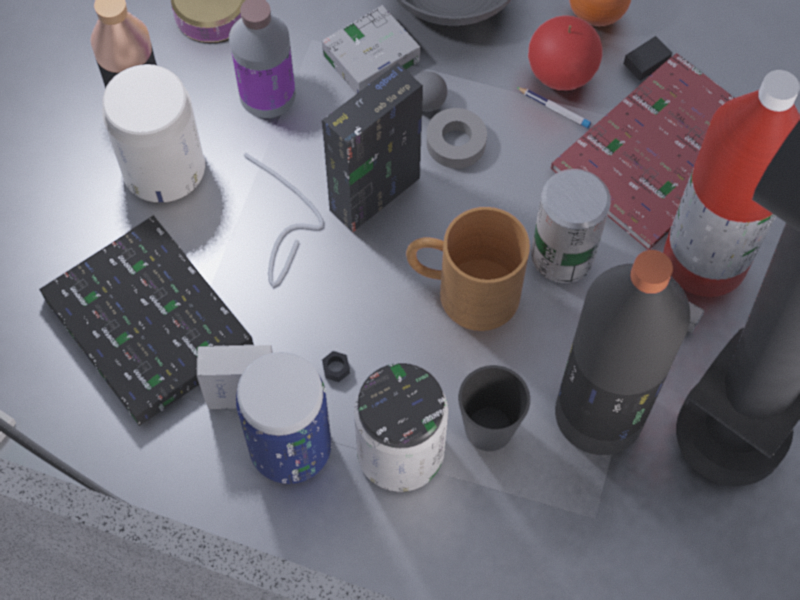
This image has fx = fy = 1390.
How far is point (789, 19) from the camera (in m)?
1.569
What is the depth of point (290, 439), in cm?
121.6
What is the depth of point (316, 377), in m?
1.221
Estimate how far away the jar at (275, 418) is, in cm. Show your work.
Real size: about 7.5 cm
Endpoints: (241, 424), (327, 411)
Size in the image = sqrt((327 - 241)^2 + (424 - 411)^2) = 87 px
Distance = focal length * real size / size in the image = 1390 * 7.5 / 87 = 119.8 cm
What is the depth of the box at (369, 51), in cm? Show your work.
Real size: about 8.6 cm
Endpoints: (337, 70), (404, 31)
Size in the image = sqrt((404 - 337)^2 + (70 - 31)^2) = 78 px
Distance = focal length * real size / size in the image = 1390 * 8.6 / 78 = 153.3 cm
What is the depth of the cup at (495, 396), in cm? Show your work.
Real size: about 7.6 cm
Endpoints: (468, 438), (512, 371)
Size in the image = sqrt((512 - 468)^2 + (438 - 371)^2) = 80 px
Distance = focal length * real size / size in the image = 1390 * 7.6 / 80 = 132.1 cm
